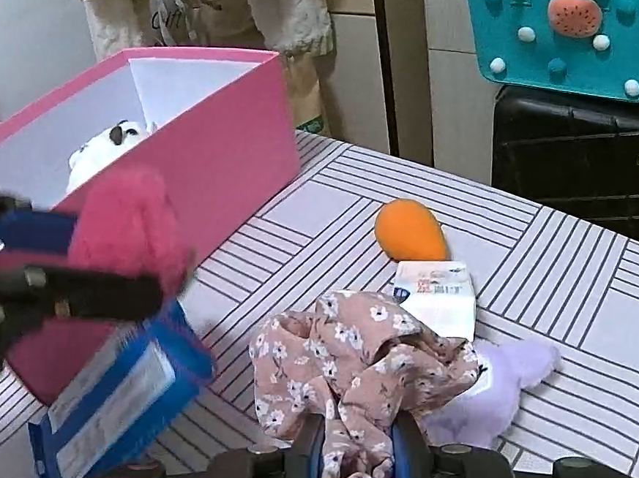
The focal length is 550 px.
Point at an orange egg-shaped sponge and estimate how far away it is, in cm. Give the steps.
Position in the image: (409, 232)
Opposite edges: (375, 230), (440, 229)
Size in pixels = √((440 - 375)² + (230 - 229)²) = 65 px
Real size ≈ 4.0 cm
Distance from the camera = focal length × real size / size in pixels = 550 × 4.0 / 65 = 33.8 cm
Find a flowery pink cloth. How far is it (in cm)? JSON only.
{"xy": [353, 360], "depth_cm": 14.6}
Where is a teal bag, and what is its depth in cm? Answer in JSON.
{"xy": [560, 24], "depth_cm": 67.4}
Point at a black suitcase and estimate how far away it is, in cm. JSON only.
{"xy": [609, 162], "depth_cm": 77.2}
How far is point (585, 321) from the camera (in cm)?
29.9
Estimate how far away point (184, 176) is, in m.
0.331
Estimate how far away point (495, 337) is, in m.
0.297
